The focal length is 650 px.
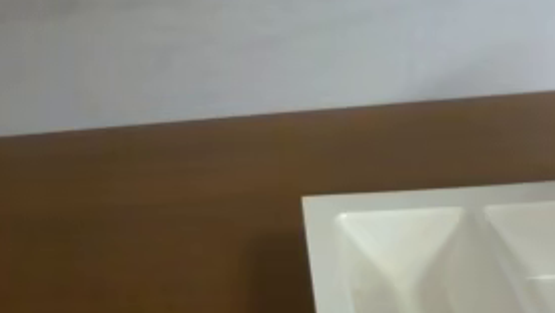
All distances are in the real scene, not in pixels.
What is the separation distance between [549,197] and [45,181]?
375mm

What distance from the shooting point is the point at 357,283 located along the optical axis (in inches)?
15.01

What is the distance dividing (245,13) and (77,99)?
0.177 meters

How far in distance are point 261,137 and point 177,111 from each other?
9.3cm

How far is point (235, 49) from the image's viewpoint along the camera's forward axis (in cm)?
59.7

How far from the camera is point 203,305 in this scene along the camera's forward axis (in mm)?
375

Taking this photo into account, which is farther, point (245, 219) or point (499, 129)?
point (499, 129)

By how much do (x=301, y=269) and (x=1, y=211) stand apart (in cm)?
24.5

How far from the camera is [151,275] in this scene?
40.3cm

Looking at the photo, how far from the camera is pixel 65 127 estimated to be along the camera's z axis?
0.614 meters

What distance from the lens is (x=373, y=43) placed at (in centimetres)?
60.5

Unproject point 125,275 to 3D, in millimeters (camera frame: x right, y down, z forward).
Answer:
(-98, 76, 404)

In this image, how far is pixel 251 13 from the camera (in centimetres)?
58.6

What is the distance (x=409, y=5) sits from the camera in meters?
0.593

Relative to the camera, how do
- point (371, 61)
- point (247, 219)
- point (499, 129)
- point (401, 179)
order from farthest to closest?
point (371, 61) → point (499, 129) → point (401, 179) → point (247, 219)

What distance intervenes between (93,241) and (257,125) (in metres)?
0.212

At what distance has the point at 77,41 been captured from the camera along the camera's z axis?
582mm

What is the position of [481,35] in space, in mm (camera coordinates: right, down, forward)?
(179, -106, 608)

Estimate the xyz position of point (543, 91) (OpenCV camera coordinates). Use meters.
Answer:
(0.242, -0.058, 0.631)

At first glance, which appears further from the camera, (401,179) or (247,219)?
(401,179)

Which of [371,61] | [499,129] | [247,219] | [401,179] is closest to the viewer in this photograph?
[247,219]

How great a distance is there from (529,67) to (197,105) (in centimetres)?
30.5
